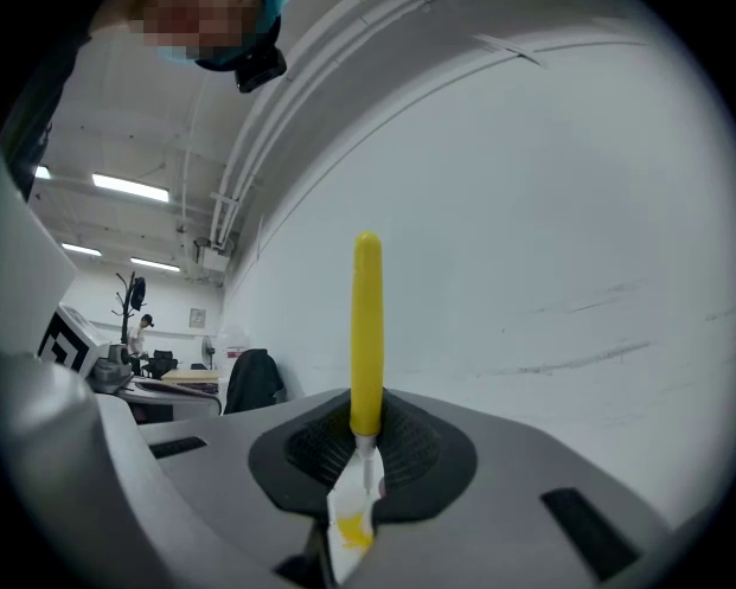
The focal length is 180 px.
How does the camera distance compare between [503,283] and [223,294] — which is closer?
[503,283]

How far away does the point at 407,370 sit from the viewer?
0.46 m

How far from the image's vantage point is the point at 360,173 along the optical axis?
783 millimetres

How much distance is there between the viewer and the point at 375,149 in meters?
0.75

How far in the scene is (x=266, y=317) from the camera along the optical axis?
4.477 ft

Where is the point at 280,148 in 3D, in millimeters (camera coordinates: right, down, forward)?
(-1241, -2080, 1994)

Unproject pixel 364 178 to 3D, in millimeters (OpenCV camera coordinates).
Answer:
(-16, -544, 756)

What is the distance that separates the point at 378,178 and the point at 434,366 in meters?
0.74

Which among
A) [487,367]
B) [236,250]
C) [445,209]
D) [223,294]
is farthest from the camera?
[223,294]

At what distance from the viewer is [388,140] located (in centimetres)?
69.7

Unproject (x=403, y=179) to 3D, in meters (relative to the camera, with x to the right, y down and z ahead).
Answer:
(0.131, -0.425, 0.592)

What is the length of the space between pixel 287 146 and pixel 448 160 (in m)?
2.62

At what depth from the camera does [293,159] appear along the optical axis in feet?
6.09

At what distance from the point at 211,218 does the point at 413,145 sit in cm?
380.3

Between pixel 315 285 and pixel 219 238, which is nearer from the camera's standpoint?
pixel 315 285

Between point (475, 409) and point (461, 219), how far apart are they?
1.537 feet

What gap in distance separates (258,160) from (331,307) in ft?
5.79

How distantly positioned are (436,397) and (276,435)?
17.56 inches

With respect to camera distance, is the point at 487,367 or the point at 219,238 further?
the point at 219,238

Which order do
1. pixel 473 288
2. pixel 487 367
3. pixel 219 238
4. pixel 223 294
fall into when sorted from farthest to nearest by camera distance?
pixel 223 294 → pixel 219 238 → pixel 473 288 → pixel 487 367

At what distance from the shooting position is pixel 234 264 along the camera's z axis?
3572 mm

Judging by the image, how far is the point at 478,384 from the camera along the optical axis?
33.5 centimetres

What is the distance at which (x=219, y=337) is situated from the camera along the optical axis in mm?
1583
